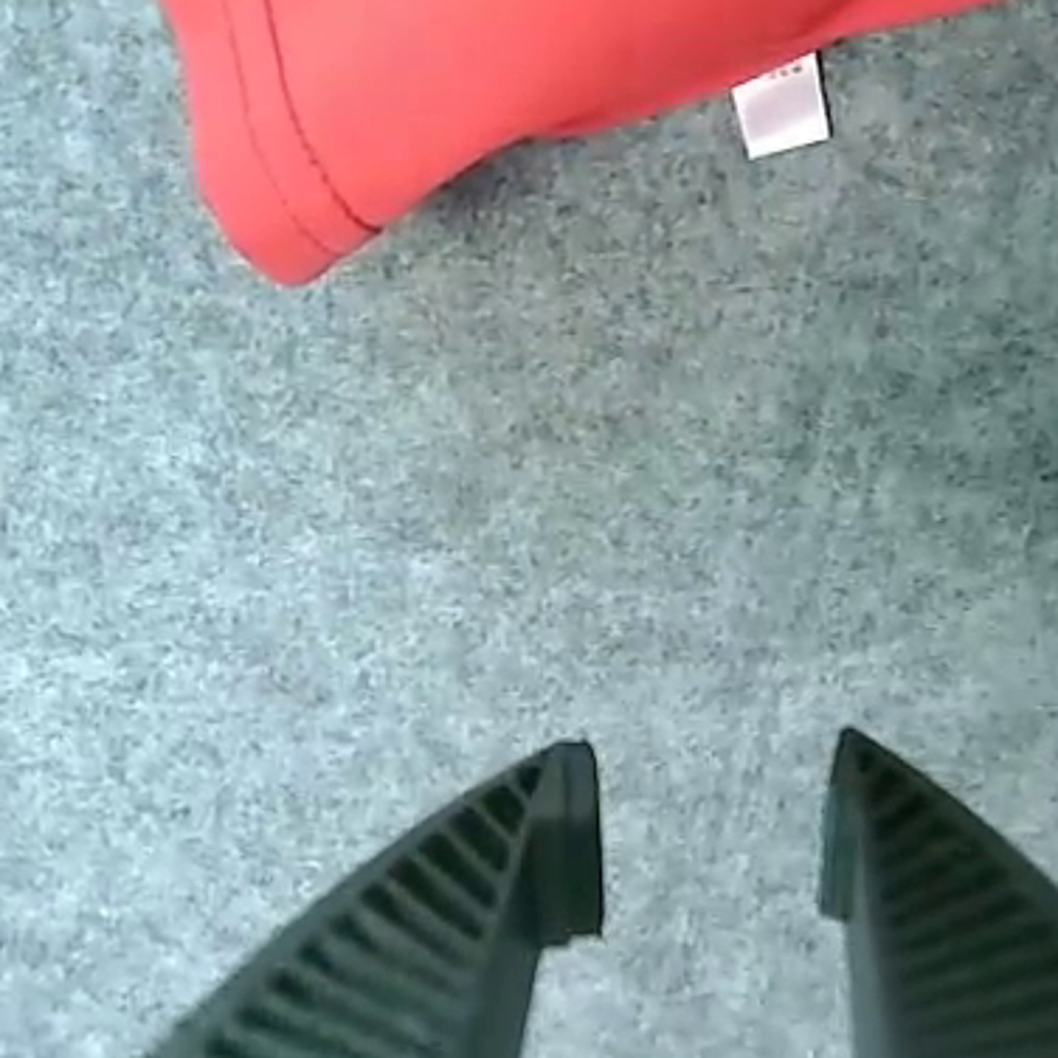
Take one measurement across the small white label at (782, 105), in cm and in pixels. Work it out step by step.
Actual span ≈ 1.5 cm
Endpoints: (738, 117), (826, 95)
Span in pixels = √((826 - 738)² + (117 - 95)²) = 91 px
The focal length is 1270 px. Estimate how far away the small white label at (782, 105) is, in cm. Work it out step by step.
Depth = focal length · actual span / span in pixels = 1270 · 1.5 / 91 = 20.9 cm
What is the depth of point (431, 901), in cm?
10.5
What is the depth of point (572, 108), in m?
0.169
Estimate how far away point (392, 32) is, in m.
0.167
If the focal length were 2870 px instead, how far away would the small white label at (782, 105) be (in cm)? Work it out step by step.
Depth = focal length · actual span / span in pixels = 2870 · 1.5 / 91 = 47.3 cm
